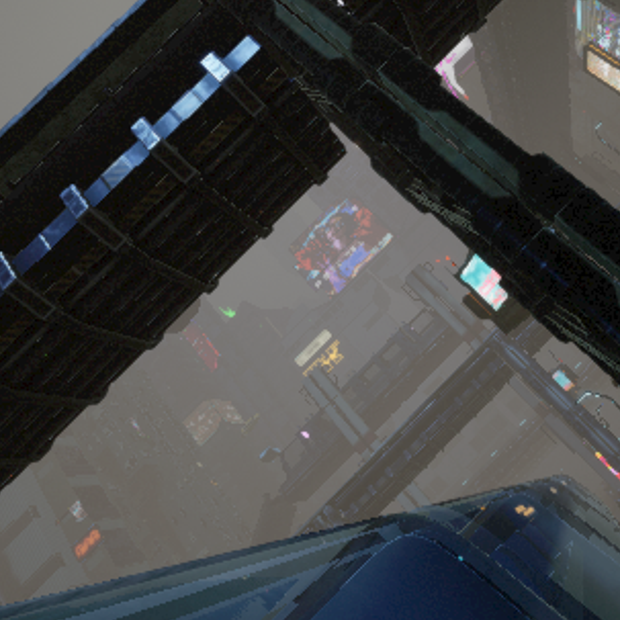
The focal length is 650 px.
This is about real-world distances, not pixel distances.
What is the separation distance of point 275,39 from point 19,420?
6895 millimetres

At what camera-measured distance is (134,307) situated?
10543 millimetres

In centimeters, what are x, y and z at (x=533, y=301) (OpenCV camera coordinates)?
(323, -16, 917)

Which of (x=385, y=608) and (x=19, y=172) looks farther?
(x=19, y=172)

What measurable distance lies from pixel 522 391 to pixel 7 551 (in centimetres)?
5597

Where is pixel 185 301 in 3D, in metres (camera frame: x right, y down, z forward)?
(-2.00, -0.24, 11.26)

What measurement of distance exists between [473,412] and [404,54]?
103 ft

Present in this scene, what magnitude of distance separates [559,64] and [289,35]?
134ft

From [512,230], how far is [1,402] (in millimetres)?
7824

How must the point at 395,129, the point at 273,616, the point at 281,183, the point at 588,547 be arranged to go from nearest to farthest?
the point at 395,129 → the point at 281,183 → the point at 588,547 → the point at 273,616

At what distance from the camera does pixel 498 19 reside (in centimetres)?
3537

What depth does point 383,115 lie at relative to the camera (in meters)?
7.78

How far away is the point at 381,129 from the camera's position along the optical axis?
25.8 ft

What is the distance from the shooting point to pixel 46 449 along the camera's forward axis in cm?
1221

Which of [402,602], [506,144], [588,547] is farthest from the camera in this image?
[588,547]

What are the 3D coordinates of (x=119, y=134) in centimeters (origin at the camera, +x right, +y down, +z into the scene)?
(-265, -256, 939)

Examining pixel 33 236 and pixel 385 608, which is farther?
pixel 33 236

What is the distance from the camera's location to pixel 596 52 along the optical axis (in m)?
31.5

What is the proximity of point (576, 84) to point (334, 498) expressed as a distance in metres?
54.0

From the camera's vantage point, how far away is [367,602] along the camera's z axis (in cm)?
485

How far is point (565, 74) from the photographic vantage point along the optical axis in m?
44.4

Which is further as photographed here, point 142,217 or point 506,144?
point 142,217

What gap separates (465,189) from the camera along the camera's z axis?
724 cm
